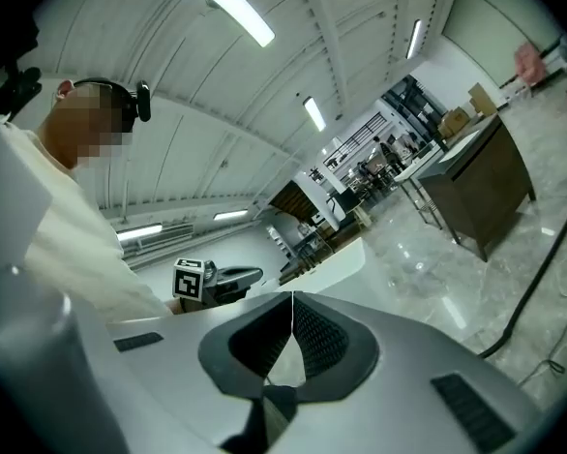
### Farther one, point (236, 136) or point (350, 293)?
point (236, 136)

### Tell which is farther away: point (418, 274) or point (340, 241).
point (340, 241)

### What distance is there between point (418, 274) and point (340, 241)?
roughly 3.05 metres

### Work out which of point (378, 291) and point (281, 163) is closer to the camera.
point (378, 291)

### Less than 1.3 metres between the lens and point (327, 116)? (Y/N)
N

### Measure how far point (327, 116) and point (281, 163) are from each other.
roughly 1.65 metres

